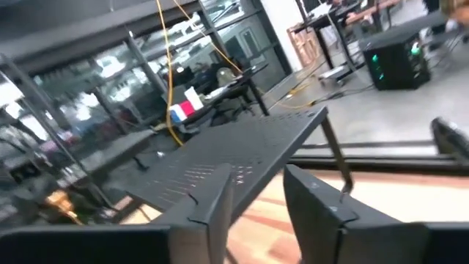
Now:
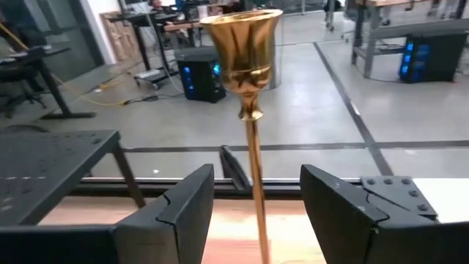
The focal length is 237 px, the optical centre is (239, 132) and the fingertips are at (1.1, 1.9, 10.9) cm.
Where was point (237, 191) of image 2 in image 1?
[459, 167]
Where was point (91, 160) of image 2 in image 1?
[308, 129]
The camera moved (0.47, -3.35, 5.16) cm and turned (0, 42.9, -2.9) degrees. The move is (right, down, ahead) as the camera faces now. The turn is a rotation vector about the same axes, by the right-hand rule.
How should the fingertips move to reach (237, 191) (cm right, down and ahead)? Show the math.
Match in image 1: (459, 167)
Lens distortion: small
Without the rotation = (459, 167) rotated by (0, -42.9, 2.9) degrees = (238, 162)
Parallax in y = 162 − 191 = -29 px
Pixels from centre = 162 − 132 = 30 px
Depth = (focal length × move down − pixels from centre × move ahead) ÷ parallax = (237 × (-3.35) − 30 × 5.16) ÷ (-29) = (-793.95 − 154.8) ÷ (-29) = -948.75 ÷ (-29) = 32.7 cm
Right of the camera = (x − centre x) × depth ÷ focal length = (237 − 239) × 32.7 ÷ 237 = -0.3 cm
Down from the camera = (y − centre y) × depth ÷ focal length = (191 − 132) × 32.7 ÷ 237 = 8.1 cm
From the fingertips = (right, down, depth) − fingertips = (-0.3, 8.1, 32.7) − (1.1, 1.9, 10.9) = (-1.4, 6.2, 21.8) cm
If I closed now, would that point be between the fingertips? no
